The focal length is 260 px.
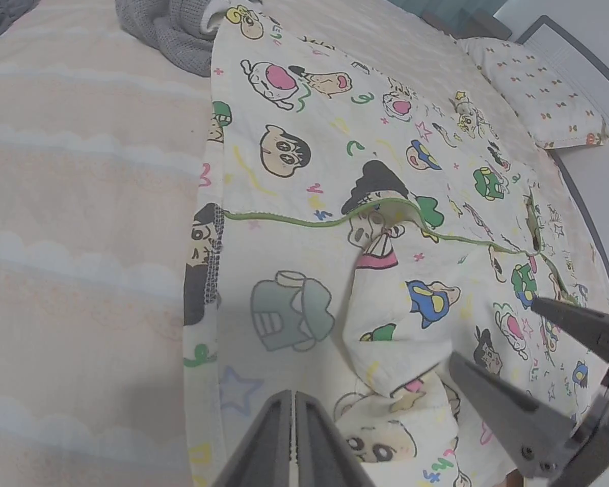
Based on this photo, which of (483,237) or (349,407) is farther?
(483,237)

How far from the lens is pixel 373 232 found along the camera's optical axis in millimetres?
183

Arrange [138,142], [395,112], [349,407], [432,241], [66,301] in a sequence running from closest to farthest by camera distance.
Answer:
[66,301], [349,407], [138,142], [432,241], [395,112]

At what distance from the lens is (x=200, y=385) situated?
102 millimetres

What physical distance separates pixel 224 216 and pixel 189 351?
7.5cm

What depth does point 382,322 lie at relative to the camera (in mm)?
139

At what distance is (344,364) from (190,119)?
0.190 meters

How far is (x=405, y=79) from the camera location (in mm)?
364

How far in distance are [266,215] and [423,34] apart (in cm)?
98.9

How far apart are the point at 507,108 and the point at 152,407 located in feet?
3.653

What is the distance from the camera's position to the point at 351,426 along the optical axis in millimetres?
103

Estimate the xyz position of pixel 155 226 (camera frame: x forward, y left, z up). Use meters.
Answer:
(0.128, 0.079, 0.010)

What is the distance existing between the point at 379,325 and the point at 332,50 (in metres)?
0.287

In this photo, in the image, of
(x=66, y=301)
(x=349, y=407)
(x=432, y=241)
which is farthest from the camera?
(x=432, y=241)

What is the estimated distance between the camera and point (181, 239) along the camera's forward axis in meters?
0.131

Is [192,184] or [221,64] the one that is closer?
[192,184]

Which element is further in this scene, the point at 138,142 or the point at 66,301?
the point at 138,142

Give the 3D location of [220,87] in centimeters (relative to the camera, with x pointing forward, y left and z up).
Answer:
(18.6, 6.4, 12.3)

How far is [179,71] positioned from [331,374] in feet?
0.845

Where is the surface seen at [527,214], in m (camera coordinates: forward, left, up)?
(0.330, -0.338, 0.048)

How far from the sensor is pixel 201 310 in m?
0.118

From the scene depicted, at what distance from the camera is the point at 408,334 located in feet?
0.518

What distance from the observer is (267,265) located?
14.3 cm
